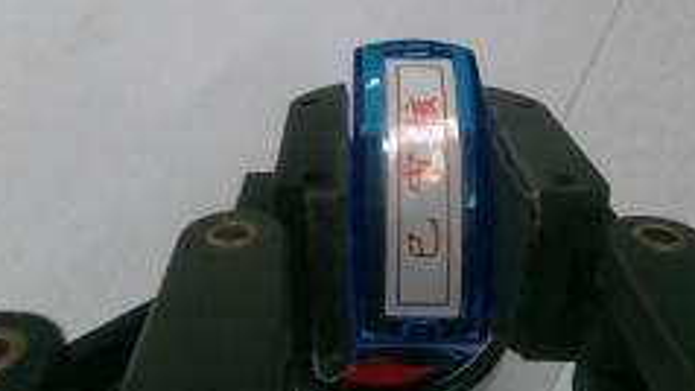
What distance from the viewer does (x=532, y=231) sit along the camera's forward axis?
8.5cm

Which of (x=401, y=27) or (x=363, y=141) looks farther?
(x=401, y=27)

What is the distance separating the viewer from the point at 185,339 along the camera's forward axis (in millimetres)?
63

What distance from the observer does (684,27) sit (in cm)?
19.6

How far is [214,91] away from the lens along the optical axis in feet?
0.573

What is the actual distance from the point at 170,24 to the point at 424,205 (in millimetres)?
113

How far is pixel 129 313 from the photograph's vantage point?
3.20 inches

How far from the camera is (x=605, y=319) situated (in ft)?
0.261

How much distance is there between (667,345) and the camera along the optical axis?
61 mm

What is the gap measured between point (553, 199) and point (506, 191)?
1.1 cm

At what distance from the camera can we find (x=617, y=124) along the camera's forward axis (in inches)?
7.13

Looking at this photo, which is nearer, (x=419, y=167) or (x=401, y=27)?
(x=419, y=167)

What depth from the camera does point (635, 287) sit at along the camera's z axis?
0.070 meters

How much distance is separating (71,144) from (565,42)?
14.3 centimetres

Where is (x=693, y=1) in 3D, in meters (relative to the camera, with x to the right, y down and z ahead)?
(0.112, -0.063, 0.200)

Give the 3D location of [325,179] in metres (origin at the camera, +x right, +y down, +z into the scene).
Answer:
(-0.003, -0.002, 0.090)

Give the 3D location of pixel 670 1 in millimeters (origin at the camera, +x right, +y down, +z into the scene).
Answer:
(104, -62, 199)

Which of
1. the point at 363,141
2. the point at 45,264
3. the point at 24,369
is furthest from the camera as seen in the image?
the point at 45,264

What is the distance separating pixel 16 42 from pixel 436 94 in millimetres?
129

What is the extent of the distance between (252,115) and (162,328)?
11.4cm

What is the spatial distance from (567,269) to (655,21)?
0.143m

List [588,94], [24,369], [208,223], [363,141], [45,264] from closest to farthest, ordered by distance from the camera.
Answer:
[24,369] → [208,223] → [363,141] → [45,264] → [588,94]

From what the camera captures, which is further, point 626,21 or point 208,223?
point 626,21
